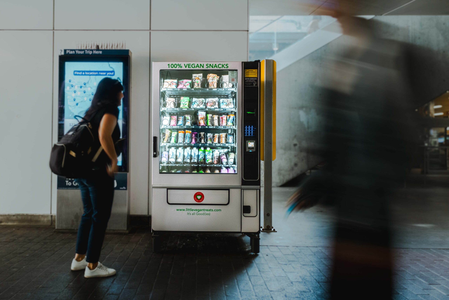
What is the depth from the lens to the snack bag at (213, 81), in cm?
355.1
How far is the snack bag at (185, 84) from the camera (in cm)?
355.1
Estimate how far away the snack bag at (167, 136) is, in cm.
363.5
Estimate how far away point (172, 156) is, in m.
3.625
